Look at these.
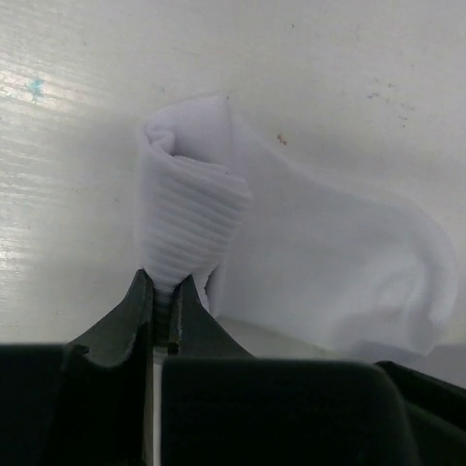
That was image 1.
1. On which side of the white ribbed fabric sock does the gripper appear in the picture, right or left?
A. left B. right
A
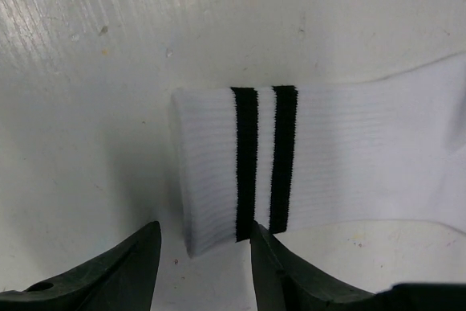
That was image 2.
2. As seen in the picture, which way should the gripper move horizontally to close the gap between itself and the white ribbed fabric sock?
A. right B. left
A
